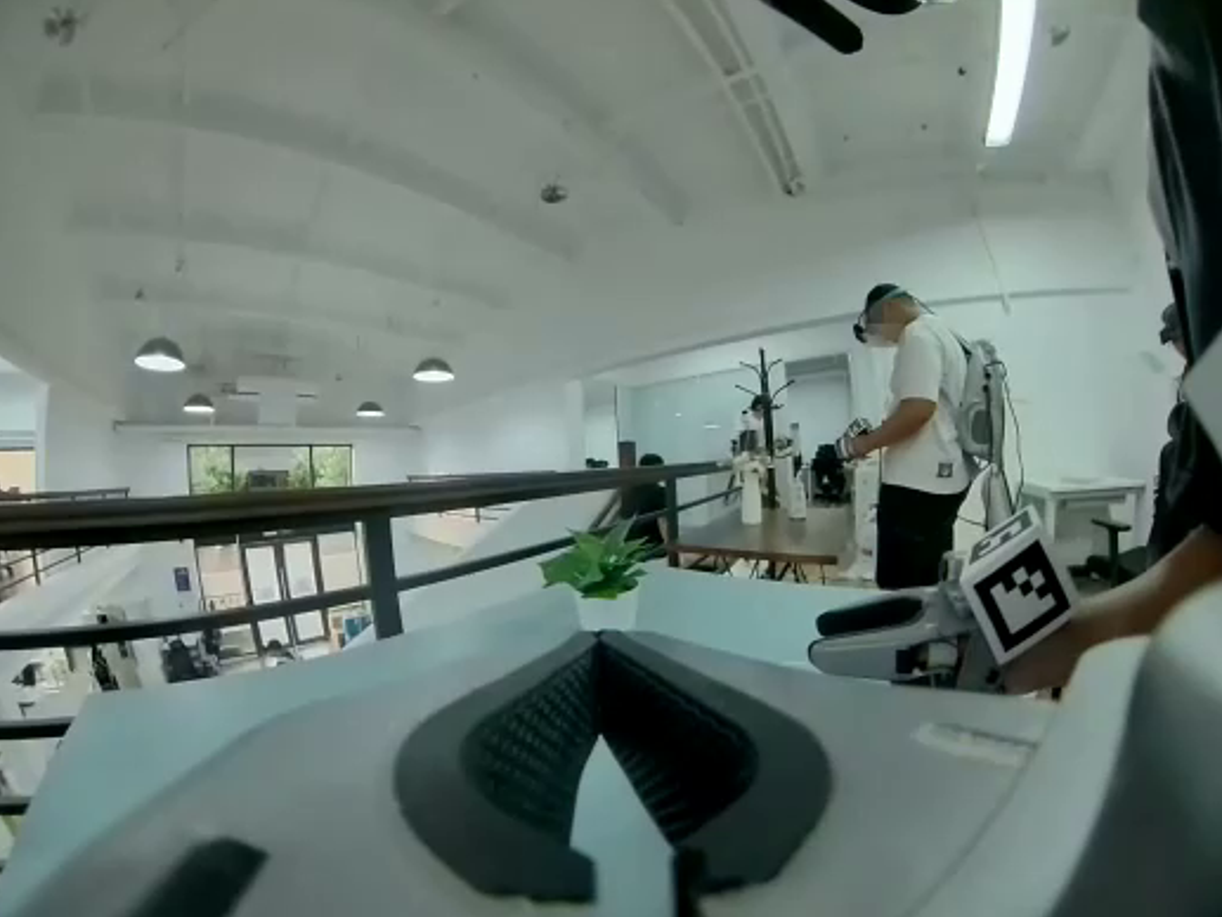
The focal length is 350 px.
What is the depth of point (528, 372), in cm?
498.8
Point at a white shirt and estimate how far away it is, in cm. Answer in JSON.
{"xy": [923, 473], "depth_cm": 104.4}
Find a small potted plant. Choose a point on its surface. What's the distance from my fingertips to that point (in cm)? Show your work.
Where the fingertips would meet: pixel (614, 623), depth ~ 11.0 cm
Small potted plant: pixel (603, 570), depth ~ 52.8 cm
Ahead = object depth - fingertip depth = 52.8 - 11.0 = 41.8 cm
Right of the fingertips ~ 1.3 cm
Down from the fingertips ~ 11.6 cm
Total distance = sqrt(ahead**2 + right**2 + down**2) = sqrt(41.8**2 + 1.3**2 + 11.6**2) = 43.4 cm
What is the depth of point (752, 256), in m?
2.939
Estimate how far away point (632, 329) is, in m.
3.861
